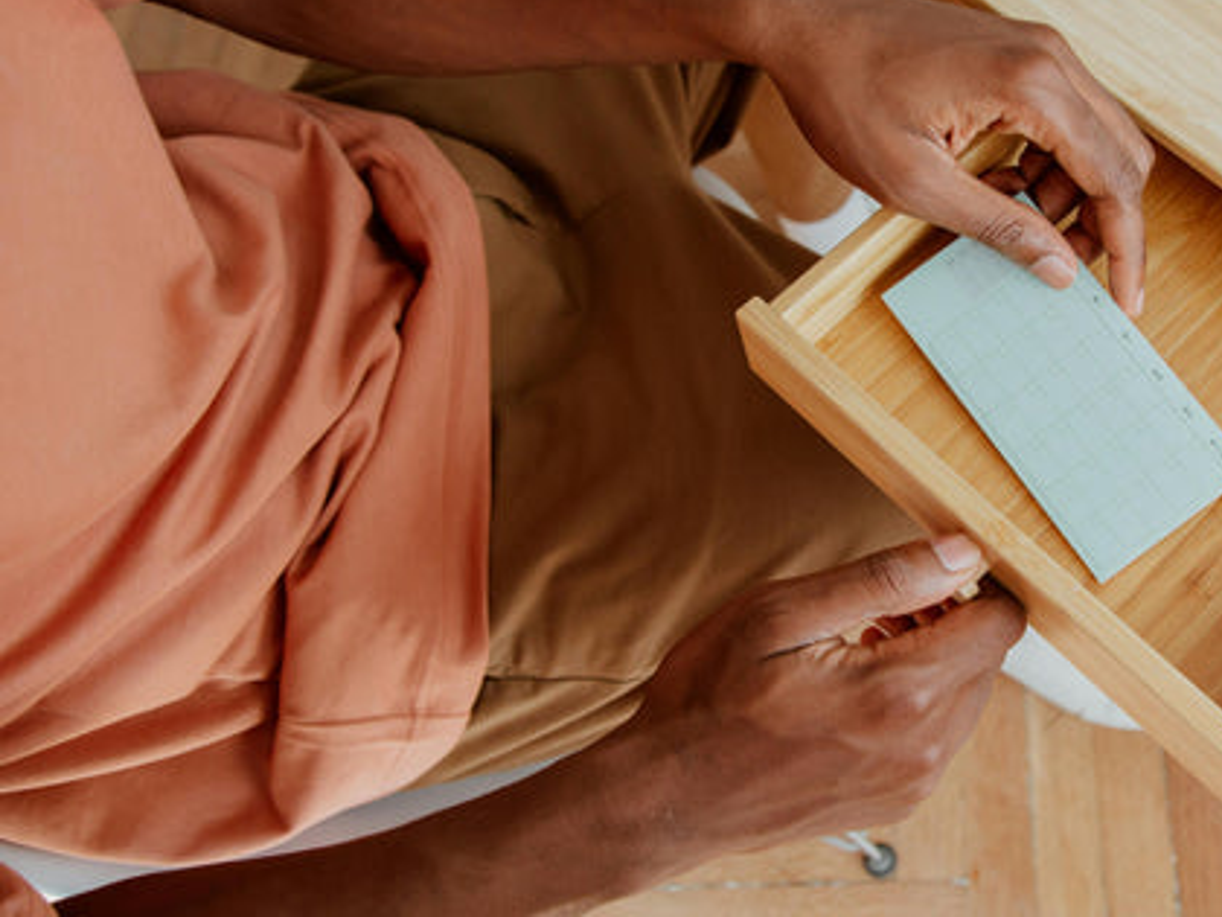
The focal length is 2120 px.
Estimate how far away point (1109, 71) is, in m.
0.89
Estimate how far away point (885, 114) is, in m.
0.88
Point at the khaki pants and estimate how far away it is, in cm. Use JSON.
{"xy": [621, 350], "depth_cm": 99.2}
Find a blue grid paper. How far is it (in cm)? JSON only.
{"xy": [1069, 400], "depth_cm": 87.3}
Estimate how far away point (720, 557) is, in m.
0.94
